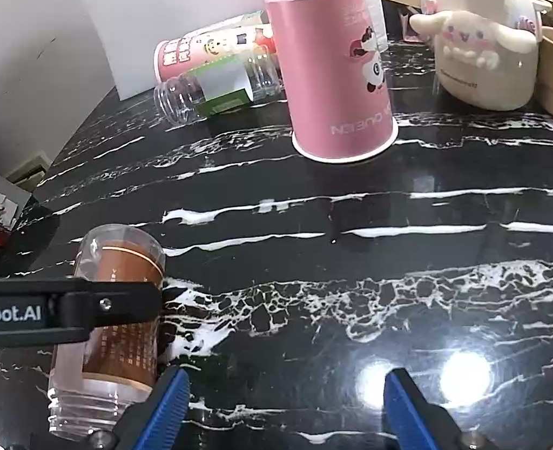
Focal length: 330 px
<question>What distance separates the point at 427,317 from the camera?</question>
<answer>0.153 metres</answer>
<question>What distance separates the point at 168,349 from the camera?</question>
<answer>0.184 metres</answer>
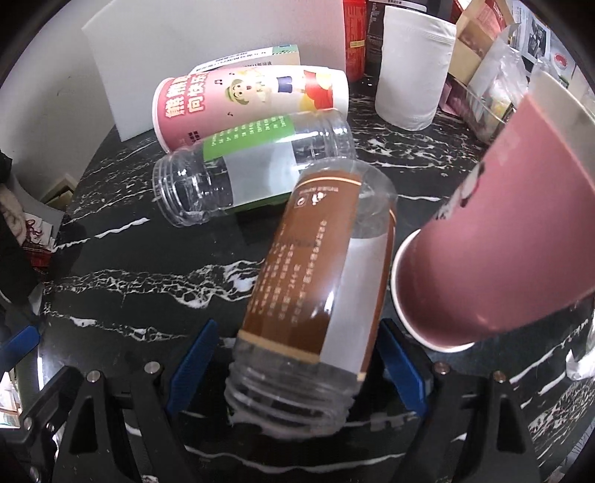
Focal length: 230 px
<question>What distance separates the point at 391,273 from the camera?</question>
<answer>0.138 metres</answer>
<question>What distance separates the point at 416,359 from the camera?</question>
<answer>0.075 metres</answer>
